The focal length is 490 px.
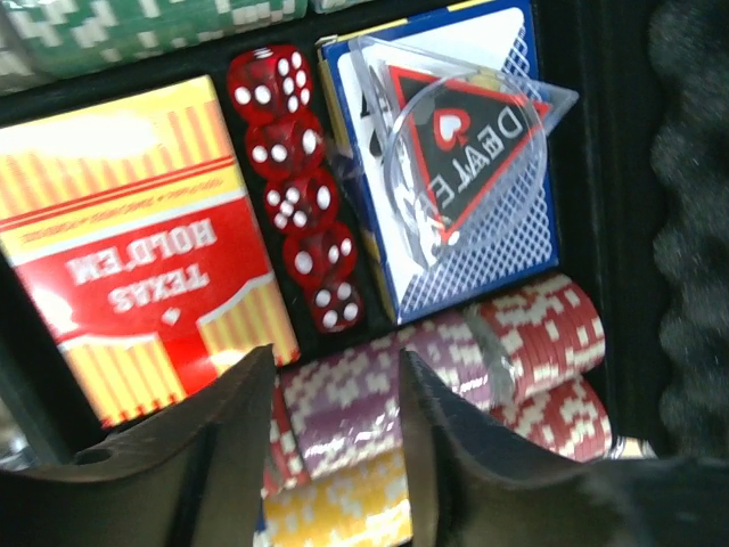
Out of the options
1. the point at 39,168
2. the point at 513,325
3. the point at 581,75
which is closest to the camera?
the point at 39,168

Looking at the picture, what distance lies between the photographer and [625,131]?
158mm

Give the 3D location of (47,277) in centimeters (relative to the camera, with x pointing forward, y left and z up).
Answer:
(13.3, 8.8, -0.1)

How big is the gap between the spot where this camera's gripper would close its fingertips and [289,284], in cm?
3.2

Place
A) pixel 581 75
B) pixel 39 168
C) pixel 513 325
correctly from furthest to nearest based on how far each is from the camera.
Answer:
1. pixel 513 325
2. pixel 581 75
3. pixel 39 168

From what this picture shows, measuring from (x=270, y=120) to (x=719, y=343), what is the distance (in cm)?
16.7

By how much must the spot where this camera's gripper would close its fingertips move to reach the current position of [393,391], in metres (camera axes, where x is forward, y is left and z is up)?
(0.014, -0.018, -0.013)

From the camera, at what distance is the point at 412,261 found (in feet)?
0.524

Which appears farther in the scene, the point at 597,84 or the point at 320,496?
the point at 320,496

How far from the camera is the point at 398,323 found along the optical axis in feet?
0.551

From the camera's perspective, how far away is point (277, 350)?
0.523 ft

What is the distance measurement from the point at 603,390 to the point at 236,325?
143mm

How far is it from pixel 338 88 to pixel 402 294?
67 millimetres

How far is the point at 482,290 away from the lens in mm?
173

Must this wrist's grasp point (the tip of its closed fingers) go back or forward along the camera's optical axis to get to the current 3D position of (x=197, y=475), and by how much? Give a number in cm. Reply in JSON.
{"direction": "back", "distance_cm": 5.3}

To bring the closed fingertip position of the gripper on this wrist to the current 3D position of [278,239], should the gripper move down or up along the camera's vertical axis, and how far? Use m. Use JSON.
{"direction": "up", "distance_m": 0.037}

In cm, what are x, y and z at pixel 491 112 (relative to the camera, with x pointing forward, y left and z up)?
(14.0, -3.6, 4.6)

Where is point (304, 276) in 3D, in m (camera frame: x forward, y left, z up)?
(0.162, 0.020, -0.001)

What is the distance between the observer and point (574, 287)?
17.8 centimetres

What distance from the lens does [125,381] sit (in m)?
0.149

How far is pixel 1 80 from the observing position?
116mm

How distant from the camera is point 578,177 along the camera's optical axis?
6.42 inches

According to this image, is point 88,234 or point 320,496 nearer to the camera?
point 88,234

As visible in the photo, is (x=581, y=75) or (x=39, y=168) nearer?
(x=39, y=168)

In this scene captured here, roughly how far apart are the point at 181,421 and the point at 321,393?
0.248 ft

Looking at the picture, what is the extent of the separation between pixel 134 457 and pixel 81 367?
8.5 cm
